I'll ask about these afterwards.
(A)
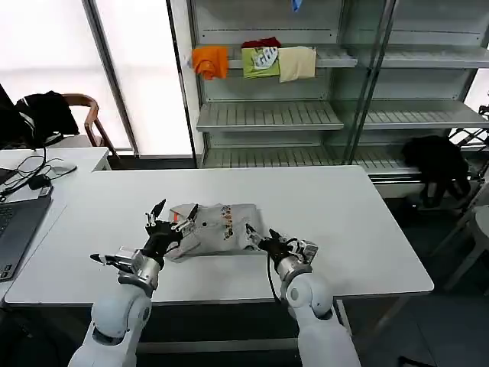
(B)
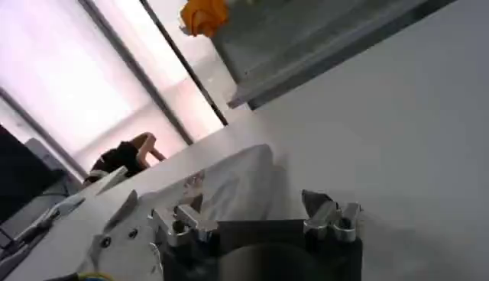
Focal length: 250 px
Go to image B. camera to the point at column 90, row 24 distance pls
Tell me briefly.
Roughly 174 cm from the viewpoint.
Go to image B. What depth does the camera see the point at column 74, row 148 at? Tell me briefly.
Maybe 233 cm.
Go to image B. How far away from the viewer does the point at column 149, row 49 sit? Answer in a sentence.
It's about 174 cm away.
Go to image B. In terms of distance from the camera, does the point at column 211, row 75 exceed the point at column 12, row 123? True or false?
false
